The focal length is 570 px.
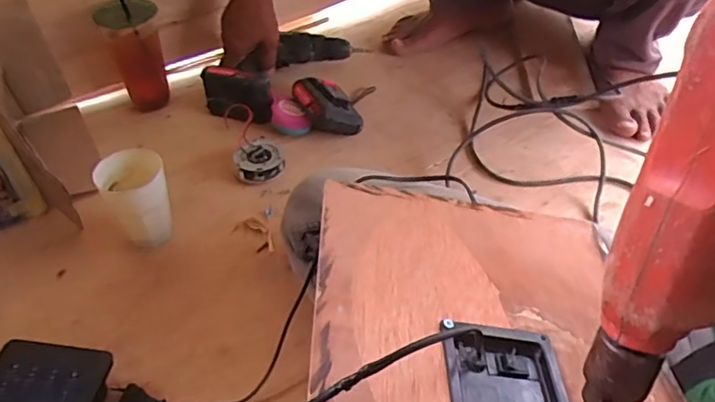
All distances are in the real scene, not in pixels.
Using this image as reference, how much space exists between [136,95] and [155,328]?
417 millimetres

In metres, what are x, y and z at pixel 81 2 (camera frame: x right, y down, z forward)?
(-0.387, -0.279, 0.796)

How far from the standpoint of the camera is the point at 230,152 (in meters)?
0.808

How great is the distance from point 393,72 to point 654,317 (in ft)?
2.484

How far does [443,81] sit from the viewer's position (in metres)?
0.943

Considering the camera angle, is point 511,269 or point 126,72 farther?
point 126,72

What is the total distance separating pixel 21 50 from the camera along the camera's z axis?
786mm

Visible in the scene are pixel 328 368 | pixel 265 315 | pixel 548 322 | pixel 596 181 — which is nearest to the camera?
pixel 328 368

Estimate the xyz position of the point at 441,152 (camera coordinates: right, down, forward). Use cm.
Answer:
(12.2, -7.0, 82.0)

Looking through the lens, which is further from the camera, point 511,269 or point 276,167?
point 276,167

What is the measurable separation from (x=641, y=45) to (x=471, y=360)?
57.1 centimetres

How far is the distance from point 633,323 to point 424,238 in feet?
0.681

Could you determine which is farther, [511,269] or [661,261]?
[511,269]

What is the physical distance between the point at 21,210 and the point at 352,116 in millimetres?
442

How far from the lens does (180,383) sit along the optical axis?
56.9 cm

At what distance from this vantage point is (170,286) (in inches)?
25.80

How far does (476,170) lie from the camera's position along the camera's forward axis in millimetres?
785

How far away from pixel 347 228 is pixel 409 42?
2.018 ft

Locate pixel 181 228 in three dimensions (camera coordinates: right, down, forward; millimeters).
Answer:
(-221, 35, 712)

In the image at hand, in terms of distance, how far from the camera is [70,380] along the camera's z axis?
1.710ft

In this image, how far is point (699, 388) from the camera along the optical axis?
1.211 ft

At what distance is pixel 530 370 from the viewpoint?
0.374 m

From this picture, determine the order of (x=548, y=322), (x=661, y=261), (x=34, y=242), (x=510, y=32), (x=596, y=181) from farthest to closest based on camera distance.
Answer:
(x=510, y=32), (x=596, y=181), (x=34, y=242), (x=548, y=322), (x=661, y=261)
